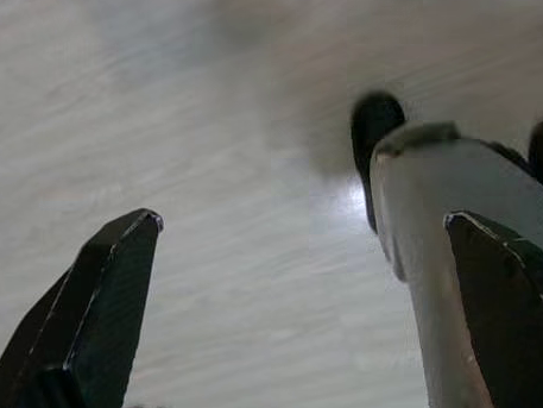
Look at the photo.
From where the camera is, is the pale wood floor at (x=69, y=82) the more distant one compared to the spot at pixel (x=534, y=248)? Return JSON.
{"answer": true}
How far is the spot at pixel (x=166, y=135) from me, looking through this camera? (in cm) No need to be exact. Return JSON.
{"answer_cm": 63}
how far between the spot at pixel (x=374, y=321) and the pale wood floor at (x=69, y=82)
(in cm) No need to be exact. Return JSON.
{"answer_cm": 53}
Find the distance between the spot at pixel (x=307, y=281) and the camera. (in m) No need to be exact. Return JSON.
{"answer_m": 0.68}
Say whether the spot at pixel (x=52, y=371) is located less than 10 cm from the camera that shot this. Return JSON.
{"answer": true}
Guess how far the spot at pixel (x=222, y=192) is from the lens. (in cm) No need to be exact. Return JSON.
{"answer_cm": 65}
